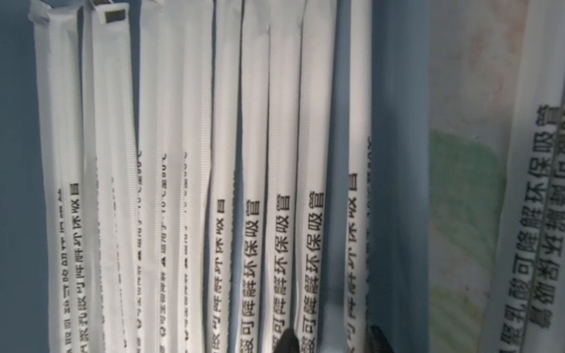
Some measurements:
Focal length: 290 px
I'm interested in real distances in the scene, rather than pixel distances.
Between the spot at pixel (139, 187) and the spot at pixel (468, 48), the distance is 0.141 meters.
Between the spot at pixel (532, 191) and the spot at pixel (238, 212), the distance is 0.107 meters.
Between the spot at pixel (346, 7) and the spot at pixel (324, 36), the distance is 0.012 meters.
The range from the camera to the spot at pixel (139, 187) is 0.135 meters.
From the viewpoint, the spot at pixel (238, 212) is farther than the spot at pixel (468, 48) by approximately 0.032 meters.
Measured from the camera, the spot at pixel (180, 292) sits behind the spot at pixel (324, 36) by 0.028 meters.
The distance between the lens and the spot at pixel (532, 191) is 0.084 meters.
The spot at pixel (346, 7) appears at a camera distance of 0.100 meters.
